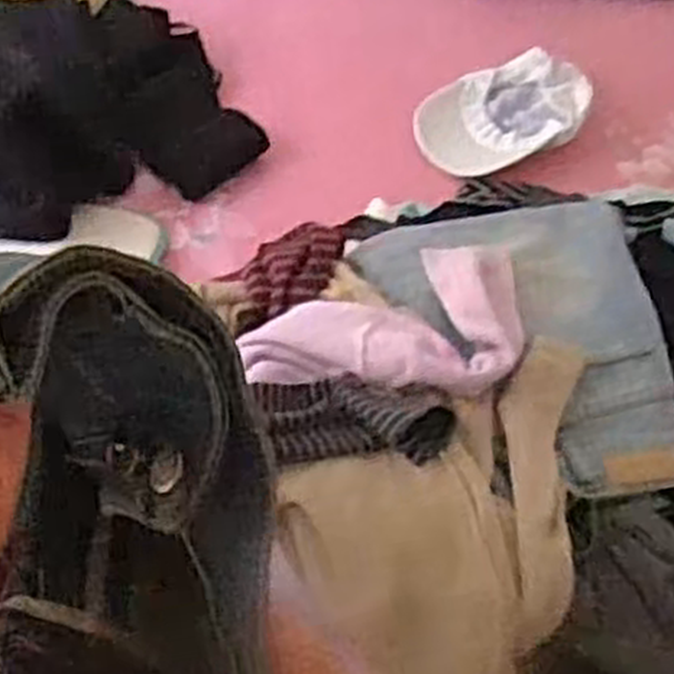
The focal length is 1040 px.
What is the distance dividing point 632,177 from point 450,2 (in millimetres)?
413

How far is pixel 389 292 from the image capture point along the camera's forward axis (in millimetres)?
964

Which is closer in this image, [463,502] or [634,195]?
[463,502]

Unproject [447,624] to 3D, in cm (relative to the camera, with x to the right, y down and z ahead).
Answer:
(7.9, 21.2, 77.9)

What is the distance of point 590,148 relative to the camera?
4.338 feet

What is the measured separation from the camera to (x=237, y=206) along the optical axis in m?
1.239

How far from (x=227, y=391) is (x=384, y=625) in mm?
460

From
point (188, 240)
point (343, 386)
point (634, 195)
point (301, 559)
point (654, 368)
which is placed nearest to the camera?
point (301, 559)

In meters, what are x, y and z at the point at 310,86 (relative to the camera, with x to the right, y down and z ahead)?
(-0.039, -0.330, 1.396)

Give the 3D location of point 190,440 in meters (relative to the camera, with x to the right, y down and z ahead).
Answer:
(-0.053, 0.037, 0.367)

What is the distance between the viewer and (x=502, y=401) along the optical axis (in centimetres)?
88.1

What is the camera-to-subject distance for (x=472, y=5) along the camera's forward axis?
1560 millimetres

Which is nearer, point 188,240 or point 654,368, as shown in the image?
point 654,368

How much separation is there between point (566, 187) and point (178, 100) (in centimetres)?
46.5

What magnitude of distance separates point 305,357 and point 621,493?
27.1cm

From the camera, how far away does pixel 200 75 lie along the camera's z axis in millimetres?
1270

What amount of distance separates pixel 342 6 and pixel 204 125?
371mm

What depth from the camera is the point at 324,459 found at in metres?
0.825

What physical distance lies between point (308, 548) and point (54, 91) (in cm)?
62.0

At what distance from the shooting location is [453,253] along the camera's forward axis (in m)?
0.980

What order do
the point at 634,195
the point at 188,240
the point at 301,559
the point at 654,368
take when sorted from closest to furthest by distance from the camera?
the point at 301,559 < the point at 654,368 < the point at 188,240 < the point at 634,195

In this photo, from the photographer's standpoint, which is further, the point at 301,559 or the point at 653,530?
the point at 653,530

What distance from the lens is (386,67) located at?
143.7cm
